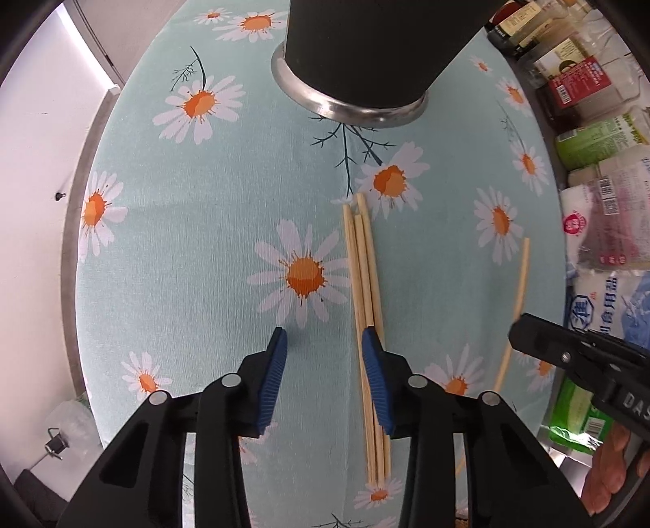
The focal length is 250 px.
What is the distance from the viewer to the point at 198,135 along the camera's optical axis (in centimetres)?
12.1

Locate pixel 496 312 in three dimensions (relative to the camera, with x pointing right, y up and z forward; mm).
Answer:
(127, -30, 156)

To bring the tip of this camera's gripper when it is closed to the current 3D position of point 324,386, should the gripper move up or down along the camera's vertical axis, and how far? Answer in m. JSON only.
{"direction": "down", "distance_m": 0.030}

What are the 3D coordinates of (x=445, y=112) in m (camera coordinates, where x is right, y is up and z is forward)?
(0.094, 0.127, 0.154)

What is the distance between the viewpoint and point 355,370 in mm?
135

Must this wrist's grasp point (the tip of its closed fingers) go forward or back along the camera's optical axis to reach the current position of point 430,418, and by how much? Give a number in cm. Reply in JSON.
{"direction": "back", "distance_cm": 7.1}

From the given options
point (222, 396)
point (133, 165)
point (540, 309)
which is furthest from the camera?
point (540, 309)

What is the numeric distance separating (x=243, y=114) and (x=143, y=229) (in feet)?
0.300

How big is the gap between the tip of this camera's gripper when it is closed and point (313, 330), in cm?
0.8

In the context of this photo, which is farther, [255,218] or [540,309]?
[540,309]

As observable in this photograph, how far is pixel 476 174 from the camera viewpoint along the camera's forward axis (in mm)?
156

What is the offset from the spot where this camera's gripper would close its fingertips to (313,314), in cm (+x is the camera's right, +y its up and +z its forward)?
(-0.7, 1.2, 0.1)

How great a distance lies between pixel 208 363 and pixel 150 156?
0.424 feet

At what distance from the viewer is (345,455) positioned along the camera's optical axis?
5.22 inches

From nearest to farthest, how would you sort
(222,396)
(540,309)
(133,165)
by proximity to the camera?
1. (222,396)
2. (133,165)
3. (540,309)

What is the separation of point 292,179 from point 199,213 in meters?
0.055

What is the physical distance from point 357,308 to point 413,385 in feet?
0.208

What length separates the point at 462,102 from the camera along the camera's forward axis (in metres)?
0.159

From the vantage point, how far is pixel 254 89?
0.128 meters

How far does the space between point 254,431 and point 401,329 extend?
0.340ft

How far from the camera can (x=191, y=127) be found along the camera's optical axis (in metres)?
0.120

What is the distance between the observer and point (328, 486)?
130 millimetres

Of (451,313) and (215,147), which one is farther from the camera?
(451,313)

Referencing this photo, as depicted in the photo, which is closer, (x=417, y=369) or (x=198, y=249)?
(x=198, y=249)

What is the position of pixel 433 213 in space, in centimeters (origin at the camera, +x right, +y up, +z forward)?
(6.7, 3.7, 14.7)

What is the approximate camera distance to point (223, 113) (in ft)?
0.407
